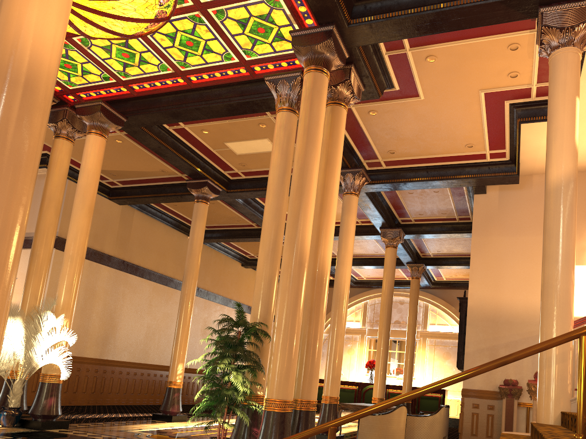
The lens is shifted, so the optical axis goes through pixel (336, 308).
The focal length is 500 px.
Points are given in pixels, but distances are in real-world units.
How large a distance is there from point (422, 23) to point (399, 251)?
1089cm

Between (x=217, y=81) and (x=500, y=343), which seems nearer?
(x=217, y=81)

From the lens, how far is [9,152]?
2.67m

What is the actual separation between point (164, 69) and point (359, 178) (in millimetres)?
4455

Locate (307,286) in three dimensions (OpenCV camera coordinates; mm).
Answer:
(-367, -316, 7164)

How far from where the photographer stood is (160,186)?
1372 centimetres

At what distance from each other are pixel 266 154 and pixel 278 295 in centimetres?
602

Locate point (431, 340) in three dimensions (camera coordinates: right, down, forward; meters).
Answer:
(4.52, 1.47, 22.58)

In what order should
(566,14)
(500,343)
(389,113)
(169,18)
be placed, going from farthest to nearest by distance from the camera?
1. (500,343)
2. (389,113)
3. (169,18)
4. (566,14)

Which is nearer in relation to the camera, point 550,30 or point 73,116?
point 550,30

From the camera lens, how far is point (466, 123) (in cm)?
932

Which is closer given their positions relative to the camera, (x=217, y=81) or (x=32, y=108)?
(x=32, y=108)

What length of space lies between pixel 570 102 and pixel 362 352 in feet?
59.9

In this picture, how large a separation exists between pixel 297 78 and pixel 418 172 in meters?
4.44

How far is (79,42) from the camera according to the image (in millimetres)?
7941

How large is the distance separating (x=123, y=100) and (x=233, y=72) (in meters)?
2.57

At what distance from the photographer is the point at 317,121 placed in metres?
6.68

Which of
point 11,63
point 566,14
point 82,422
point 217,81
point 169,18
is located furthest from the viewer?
point 82,422

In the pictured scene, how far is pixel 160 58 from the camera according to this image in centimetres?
817

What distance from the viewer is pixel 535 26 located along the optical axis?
22.2ft

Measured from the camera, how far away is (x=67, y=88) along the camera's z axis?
9271mm

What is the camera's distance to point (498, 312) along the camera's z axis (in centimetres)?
1114

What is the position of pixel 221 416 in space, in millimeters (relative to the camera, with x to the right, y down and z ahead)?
(-1356, 1351, 6195)
